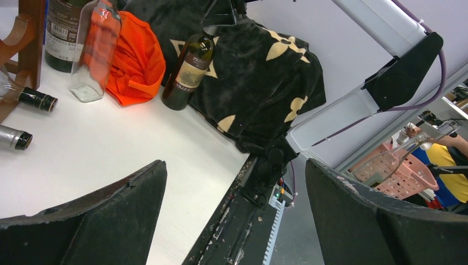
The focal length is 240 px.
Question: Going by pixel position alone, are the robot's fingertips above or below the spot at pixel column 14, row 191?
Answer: In the image, the robot's fingertips are above the spot at pixel column 14, row 191.

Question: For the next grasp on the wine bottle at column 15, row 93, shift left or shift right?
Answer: Left, as far as I can tell.

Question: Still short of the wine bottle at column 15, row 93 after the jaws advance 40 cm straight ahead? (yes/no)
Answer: no

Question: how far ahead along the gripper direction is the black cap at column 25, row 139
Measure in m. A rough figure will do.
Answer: 0.14 m along the approach axis.

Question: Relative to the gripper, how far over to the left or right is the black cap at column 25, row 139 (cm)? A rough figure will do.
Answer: Approximately 31 cm left.

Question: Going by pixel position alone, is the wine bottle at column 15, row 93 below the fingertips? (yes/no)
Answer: No.

